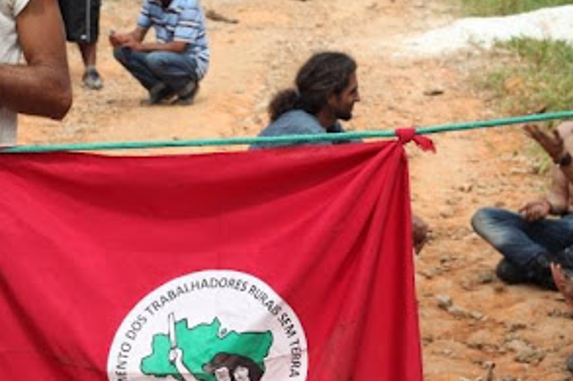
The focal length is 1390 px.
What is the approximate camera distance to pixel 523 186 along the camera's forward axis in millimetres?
7876

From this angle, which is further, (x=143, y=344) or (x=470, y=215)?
(x=470, y=215)

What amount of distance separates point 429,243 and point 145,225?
14.1ft

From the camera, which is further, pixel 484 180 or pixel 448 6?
pixel 448 6

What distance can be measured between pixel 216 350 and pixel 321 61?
2.64 m

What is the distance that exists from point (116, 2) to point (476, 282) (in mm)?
8384

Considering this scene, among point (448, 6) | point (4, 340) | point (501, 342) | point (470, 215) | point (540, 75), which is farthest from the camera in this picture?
point (448, 6)

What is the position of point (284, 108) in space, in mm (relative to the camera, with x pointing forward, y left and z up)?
(5597, 8, 330)

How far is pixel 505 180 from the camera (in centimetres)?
802

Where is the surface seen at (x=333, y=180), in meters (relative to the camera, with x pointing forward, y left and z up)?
(2.99, -0.10, 0.02)

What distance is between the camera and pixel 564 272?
19.6ft

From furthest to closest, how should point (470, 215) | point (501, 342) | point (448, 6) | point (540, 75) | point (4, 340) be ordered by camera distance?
point (448, 6), point (540, 75), point (470, 215), point (501, 342), point (4, 340)

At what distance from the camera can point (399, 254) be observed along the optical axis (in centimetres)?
300

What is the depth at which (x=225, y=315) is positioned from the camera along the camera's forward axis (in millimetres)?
2876

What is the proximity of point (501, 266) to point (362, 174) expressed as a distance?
3497 millimetres

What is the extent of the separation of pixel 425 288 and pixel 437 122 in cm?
294

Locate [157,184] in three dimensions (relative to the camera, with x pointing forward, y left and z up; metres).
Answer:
(2.85, 0.26, 0.01)

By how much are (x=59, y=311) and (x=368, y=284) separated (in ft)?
2.13

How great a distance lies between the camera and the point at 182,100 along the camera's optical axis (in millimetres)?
9337

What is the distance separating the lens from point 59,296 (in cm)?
282

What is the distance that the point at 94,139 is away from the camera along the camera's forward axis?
8.33m

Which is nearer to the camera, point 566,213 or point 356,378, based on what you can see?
point 356,378

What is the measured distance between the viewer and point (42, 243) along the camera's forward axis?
2.83 metres
